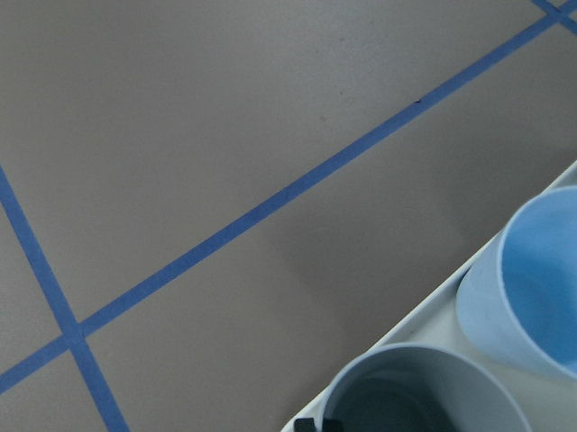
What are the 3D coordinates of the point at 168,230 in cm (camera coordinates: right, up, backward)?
(-7.7, -0.8, -26.6)

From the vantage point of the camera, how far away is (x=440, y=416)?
0.689 ft

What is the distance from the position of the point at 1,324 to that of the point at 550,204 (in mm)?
301

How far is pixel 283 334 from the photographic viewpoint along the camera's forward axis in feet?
0.78

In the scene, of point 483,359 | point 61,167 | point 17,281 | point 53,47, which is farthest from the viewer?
point 53,47

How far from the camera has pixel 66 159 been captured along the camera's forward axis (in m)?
0.29

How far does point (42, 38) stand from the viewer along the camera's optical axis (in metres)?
0.33

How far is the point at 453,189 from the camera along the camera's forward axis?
0.27 meters

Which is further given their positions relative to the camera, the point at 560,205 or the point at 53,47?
the point at 53,47

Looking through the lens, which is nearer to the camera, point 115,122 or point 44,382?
point 44,382

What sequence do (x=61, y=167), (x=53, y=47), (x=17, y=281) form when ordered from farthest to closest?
(x=53, y=47)
(x=61, y=167)
(x=17, y=281)

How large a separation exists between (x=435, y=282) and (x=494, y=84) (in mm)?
152

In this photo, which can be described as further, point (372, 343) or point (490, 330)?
point (372, 343)

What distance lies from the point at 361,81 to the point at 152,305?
0.21m

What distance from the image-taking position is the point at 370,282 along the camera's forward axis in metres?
0.25

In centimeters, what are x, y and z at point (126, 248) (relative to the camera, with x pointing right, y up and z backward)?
(-10.2, -1.9, -26.3)

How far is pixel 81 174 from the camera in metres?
0.28

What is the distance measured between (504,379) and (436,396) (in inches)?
1.83

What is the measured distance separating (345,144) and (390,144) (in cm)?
3.0

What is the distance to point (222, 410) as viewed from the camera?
0.23 metres

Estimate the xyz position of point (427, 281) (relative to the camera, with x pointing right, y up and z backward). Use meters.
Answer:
(0.081, -0.037, -0.245)

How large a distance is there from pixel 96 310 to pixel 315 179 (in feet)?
0.51

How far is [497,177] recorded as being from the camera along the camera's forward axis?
10.53 inches
